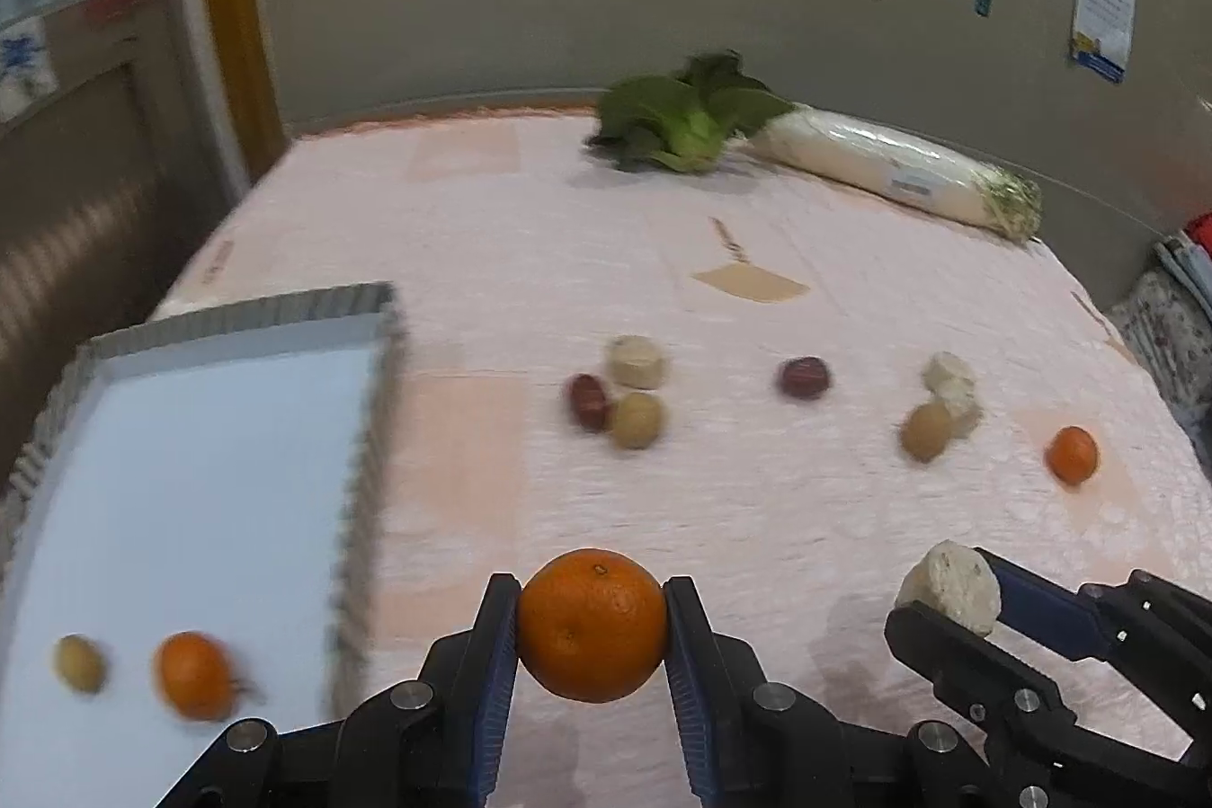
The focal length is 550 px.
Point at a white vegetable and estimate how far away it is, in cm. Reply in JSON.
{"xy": [847, 149], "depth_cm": 40.0}
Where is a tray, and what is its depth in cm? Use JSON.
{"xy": [198, 470], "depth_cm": 22.5}
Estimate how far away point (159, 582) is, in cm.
18.9
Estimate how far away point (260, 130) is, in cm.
55.5
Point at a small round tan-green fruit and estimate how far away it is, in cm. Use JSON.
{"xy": [637, 421], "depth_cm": 23.1}
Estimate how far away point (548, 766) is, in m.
0.163
